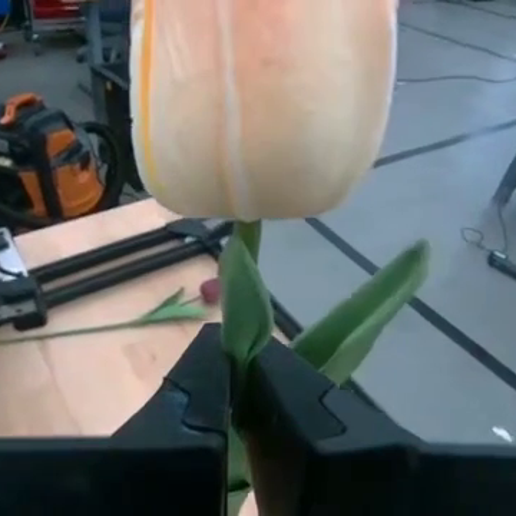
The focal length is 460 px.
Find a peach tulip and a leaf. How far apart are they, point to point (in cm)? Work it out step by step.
Peach tulip: at (263, 73), depth: about 7.8 cm
Leaf: at (245, 308), depth: about 9.5 cm
Gap across the image: about 4.1 cm
Depth gap = 9.5 - 7.8 = 1.7 cm
Straight-line distance = sqrt(gap across the image^2 + depth gap^2) = sqrt(4.1^2 + 1.7^2) = 4.4 cm
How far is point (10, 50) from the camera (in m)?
3.808
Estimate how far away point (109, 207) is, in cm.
207.3
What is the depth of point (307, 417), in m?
0.063
